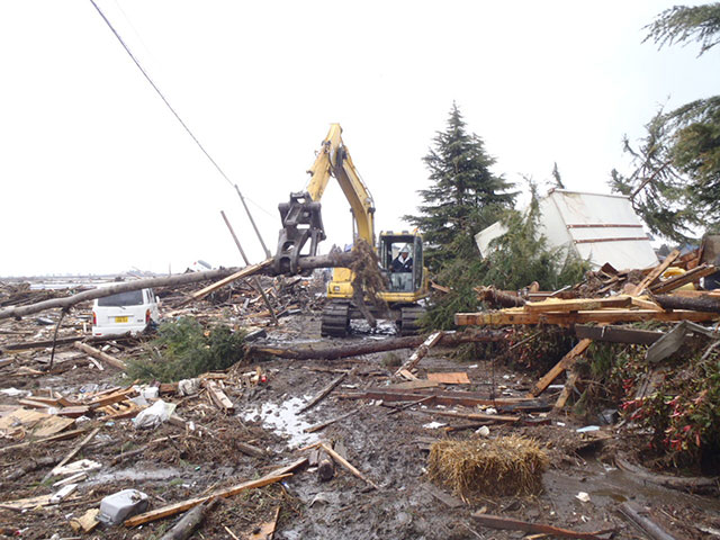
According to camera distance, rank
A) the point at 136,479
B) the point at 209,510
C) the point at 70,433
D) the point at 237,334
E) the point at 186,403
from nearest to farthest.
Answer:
1. the point at 209,510
2. the point at 136,479
3. the point at 70,433
4. the point at 186,403
5. the point at 237,334

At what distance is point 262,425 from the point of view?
6309 millimetres

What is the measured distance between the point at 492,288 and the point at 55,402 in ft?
23.7

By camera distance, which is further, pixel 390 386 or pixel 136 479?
pixel 390 386

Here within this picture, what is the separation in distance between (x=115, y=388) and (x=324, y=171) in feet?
22.7

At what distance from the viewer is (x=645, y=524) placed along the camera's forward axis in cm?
344

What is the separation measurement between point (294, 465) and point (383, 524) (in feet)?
4.67

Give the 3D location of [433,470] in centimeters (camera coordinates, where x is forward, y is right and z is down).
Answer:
(436, 73, 199)

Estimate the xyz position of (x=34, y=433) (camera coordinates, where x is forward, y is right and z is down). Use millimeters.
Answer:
(5855, -4330, 2176)

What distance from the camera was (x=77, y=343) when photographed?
1189 cm

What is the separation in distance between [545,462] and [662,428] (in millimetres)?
1242

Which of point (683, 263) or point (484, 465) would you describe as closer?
point (484, 465)

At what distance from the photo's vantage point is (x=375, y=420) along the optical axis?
6285 millimetres

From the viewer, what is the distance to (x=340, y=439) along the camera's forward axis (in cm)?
562

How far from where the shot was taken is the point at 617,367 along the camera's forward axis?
5363 millimetres

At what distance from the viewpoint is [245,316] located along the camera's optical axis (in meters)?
20.2

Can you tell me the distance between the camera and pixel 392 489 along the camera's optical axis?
4.29m

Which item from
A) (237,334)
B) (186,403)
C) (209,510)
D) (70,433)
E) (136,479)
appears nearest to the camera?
(209,510)

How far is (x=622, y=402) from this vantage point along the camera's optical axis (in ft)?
17.5

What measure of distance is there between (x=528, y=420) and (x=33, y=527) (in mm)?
5422

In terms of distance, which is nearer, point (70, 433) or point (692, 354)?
point (692, 354)

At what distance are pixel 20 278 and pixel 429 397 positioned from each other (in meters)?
45.8

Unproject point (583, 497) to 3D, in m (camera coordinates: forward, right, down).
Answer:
(3.96, 2.01, 2.05)
